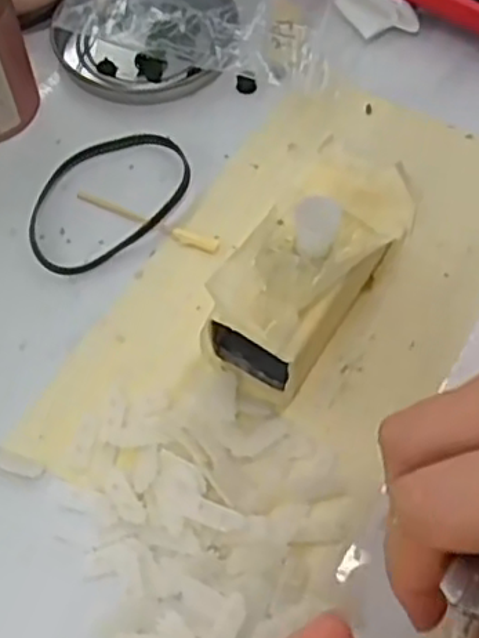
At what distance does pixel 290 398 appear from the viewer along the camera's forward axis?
0.879 feet

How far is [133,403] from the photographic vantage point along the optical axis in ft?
0.88

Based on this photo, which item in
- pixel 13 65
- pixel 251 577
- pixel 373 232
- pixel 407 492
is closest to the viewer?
pixel 407 492

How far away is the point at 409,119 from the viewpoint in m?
0.33

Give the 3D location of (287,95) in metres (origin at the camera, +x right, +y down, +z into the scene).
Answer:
(0.020, -0.090, 0.324)

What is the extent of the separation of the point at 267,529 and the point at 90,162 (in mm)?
158

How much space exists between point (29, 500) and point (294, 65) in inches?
7.80

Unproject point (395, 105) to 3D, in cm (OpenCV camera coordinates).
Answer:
(6.4, -8.8, 33.3)

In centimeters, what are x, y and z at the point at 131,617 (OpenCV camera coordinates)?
(-3.0, 8.3, 23.4)

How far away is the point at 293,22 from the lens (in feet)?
1.13

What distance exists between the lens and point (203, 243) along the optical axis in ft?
0.98

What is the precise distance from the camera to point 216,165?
31.7 cm

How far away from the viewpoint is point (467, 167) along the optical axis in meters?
0.32

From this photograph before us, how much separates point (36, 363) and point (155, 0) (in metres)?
0.18

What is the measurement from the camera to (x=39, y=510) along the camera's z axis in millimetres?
252

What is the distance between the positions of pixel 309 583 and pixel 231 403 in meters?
0.06

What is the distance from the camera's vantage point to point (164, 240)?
298mm

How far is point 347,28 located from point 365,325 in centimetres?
14.3

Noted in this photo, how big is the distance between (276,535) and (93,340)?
0.09m

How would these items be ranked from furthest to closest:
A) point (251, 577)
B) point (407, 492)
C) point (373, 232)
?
point (373, 232)
point (251, 577)
point (407, 492)

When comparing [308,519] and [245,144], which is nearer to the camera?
[308,519]

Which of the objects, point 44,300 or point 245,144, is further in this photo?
point 245,144
